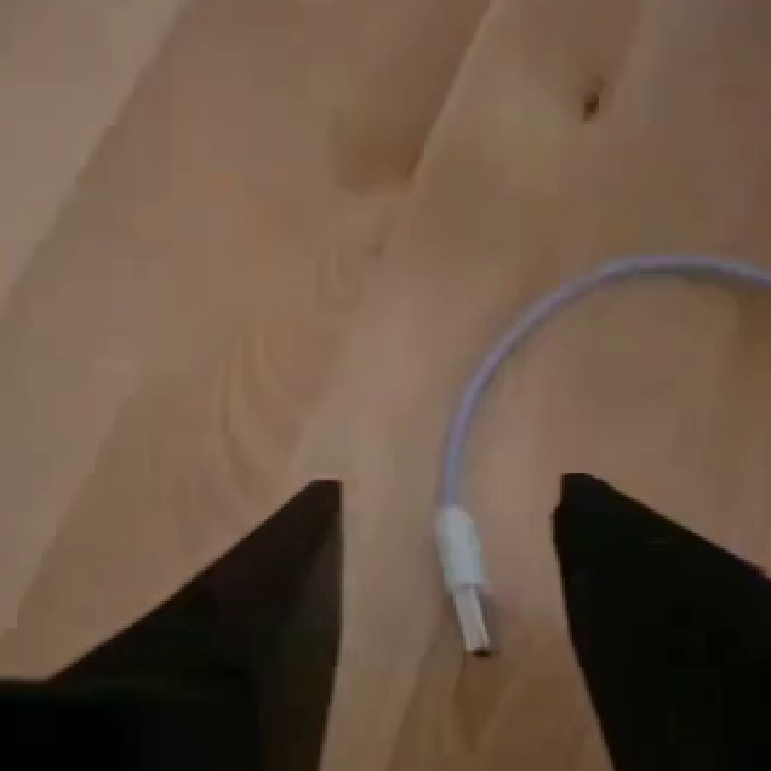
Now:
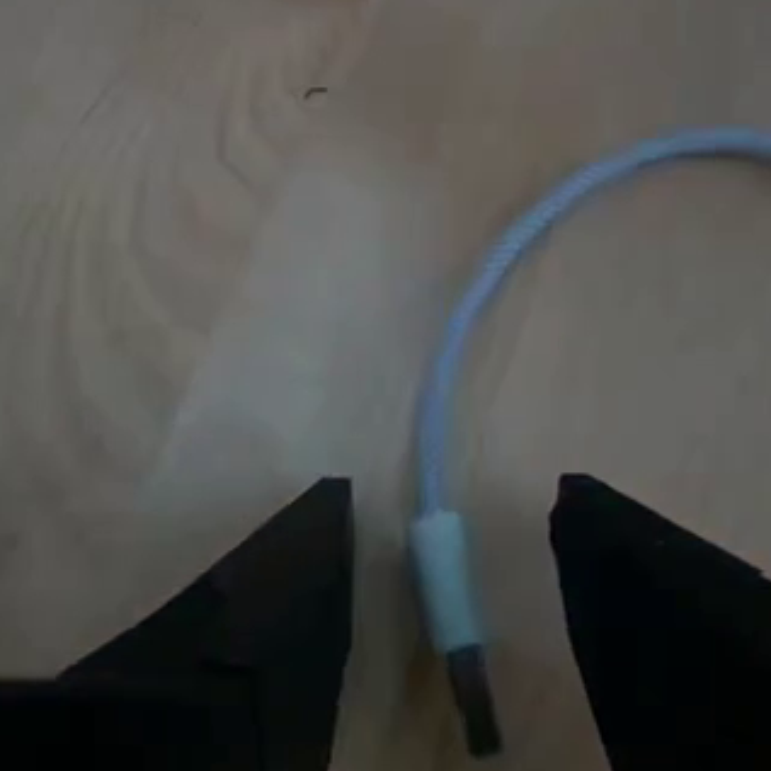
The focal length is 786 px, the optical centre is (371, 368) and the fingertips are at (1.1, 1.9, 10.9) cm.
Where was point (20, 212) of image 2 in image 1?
[198, 342]
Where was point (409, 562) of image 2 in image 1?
[443, 541]
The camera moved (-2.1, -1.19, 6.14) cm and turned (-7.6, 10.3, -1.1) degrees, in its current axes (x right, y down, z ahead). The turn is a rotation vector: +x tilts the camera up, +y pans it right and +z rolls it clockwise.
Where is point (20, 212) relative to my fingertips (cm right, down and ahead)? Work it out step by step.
Same point in image 1: (198, 342)
Lens distortion: small, but the shift is too small to rely on once the turn is undone
Depth by eye ≈ 11.3 cm
Right of the camera = (x - centre x) × depth / focal length = (20 - 371) × 11.3 / 786 = -5.0 cm
Down from the camera = (y - centre y) × depth / focal length = (212 - 368) × 11.3 / 786 = -2.2 cm
From the fingertips = (right, down, depth) - fingertips = (-5.0, -2.2, 11.3) - (1.1, 1.9, 10.9) = (-6.1, -4.1, 0.4) cm
Would the fingertips close on that exact spot? no
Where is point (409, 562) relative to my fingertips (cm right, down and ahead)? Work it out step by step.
Same point in image 1: (443, 541)
Lens distortion: small
With the camera's turn undone = (443, 541) rotated by (7.6, -10.3, 1.1) degrees = (299, 434)
Parallax in y = 434 - 562 = -128 px
Pixels from centre = 434 - 368 = 66 px
Depth = (focal length × move down - pixels from centre × move ahead) / parallax = (786 × (-1.19) - 66 × 6.14) / (-128) = (-935.34 - 405.24) / (-128) = -1340.58 / (-128) = 10.5 cm
Right of the camera = (x - centre x) × depth / focal length = (409 - 371) × 10.5 / 786 = 0.5 cm
Down from the camera = (y - centre y) × depth / focal length = (562 - 368) × 10.5 / 786 = 2.6 cm
From the fingertips = (right, down, depth) - fingertips = (0.5, 2.6, 10.5) - (1.1, 1.9, 10.9) = (-0.6, 0.7, -0.4) cm
Would the fingertips close on that exact spot? yes
